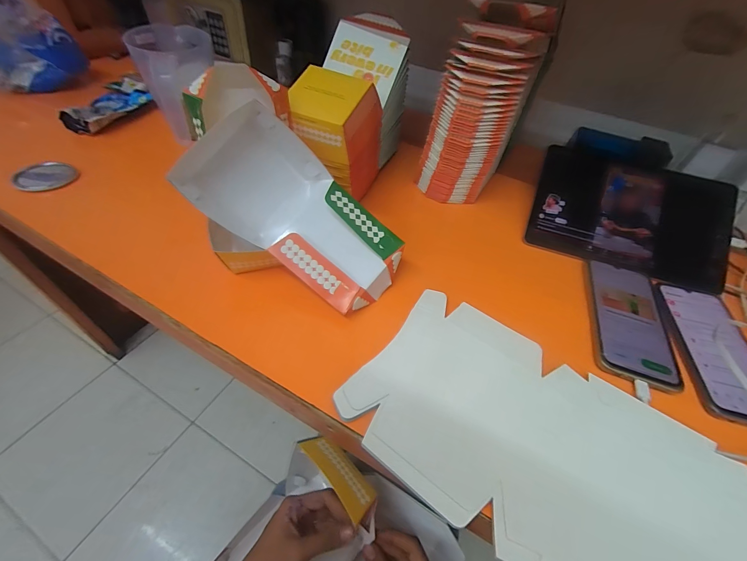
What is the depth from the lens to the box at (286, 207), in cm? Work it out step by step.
Edges: (205, 133), (374, 301)
Actual span across the view ≈ 25.9 cm
Span in the image = √((374 - 205)² + (301 - 133)²) = 238 px
Focal length ≈ 310 px
Depth = focal length × actual span / span in the image = 310 × 25.9 / 238 = 33.7 cm
